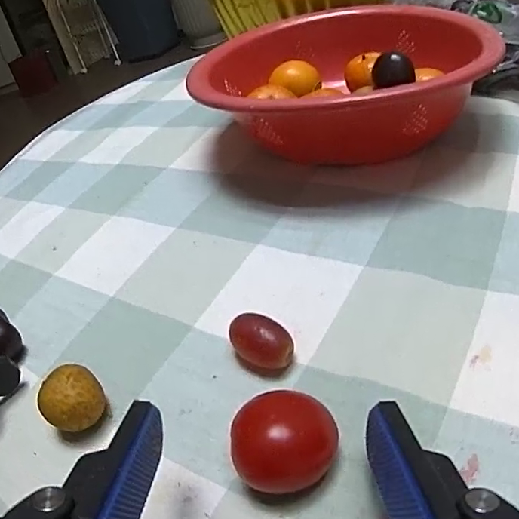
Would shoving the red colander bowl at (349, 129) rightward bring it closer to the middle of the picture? no
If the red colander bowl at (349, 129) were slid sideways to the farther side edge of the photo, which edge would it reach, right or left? left
